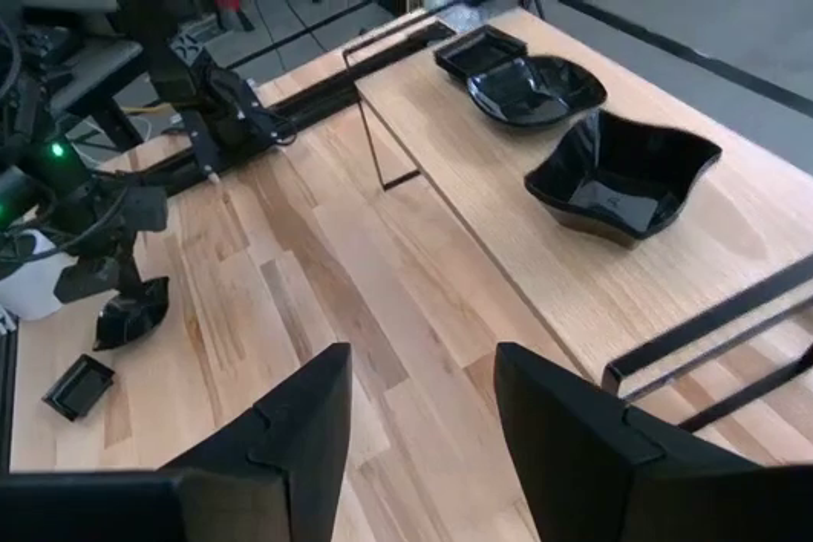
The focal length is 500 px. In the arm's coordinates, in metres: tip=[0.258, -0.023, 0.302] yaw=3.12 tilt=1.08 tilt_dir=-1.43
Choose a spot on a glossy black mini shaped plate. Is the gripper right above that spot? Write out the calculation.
Glossy black mini shaped plate: at (613, 181)
Going straight down, the gripper lands: below the picture
Error right in the picture ~ 0.105 m
Error up in the picture ~ 0.209 m
Picture right, in the arm's axes = (cos(yaw), sin(yaw)) = (cos(3.12), sin(3.12)) = (-1.000, 0.022)
Picture up, in the arm's axes = (-sin(yaw), cos(yaw)) = (-0.022, -1.000)
Move = error right * picture right + error up * picture up = 0.105 * (-1.000, 0.022) + 0.209 * (-0.022, -1.000) = (-0.110, -0.207) m
Goal = tip + move = (0.258, -0.023) + (-0.110, -0.207) = (0.148, -0.230) m
Length of the move = sqrt((-0.110)**2 + (-0.207)**2) = 0.234 m
Lined up (within 0.02 m)? 0.234 >= 0.02, so no
